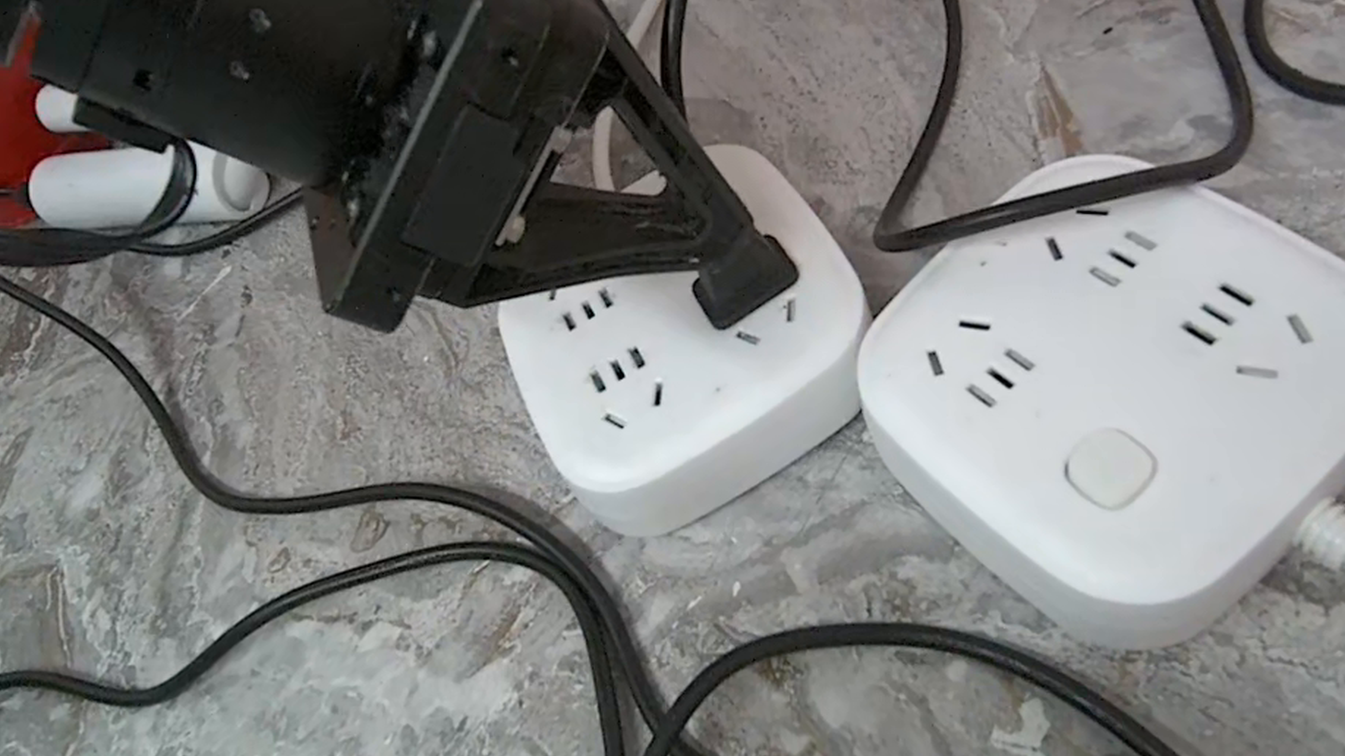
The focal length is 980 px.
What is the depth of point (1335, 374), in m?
0.209
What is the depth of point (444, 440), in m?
0.329
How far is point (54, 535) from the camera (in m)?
0.372
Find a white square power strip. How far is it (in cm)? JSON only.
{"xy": [1127, 372], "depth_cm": 22.5}
